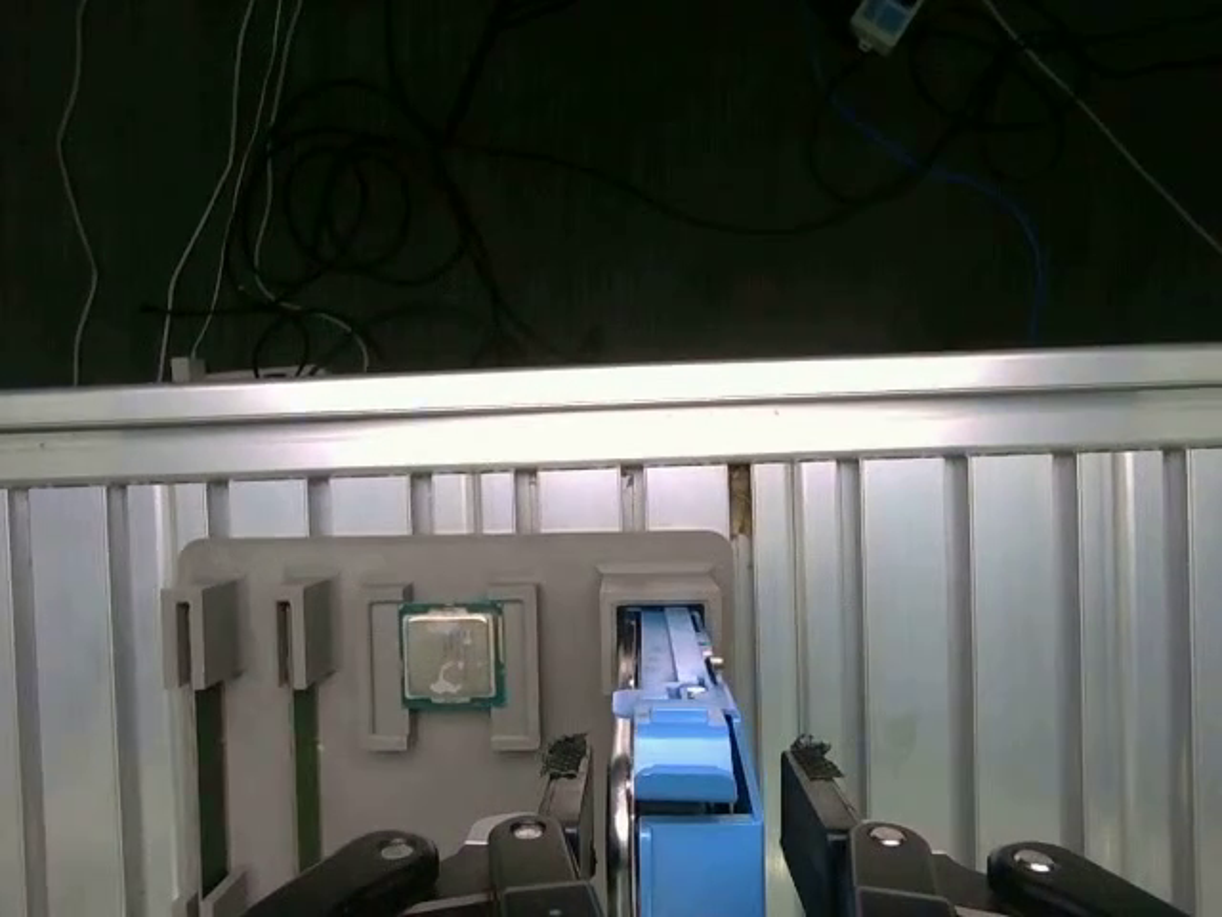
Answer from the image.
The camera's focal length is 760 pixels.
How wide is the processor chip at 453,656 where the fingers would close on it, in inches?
Looks like 1.4 in.
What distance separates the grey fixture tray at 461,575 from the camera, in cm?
Somewhere near 27.3 cm.
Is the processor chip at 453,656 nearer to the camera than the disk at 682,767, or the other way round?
The disk, it seems.
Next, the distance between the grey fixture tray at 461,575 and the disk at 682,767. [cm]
roughly 16.4 cm
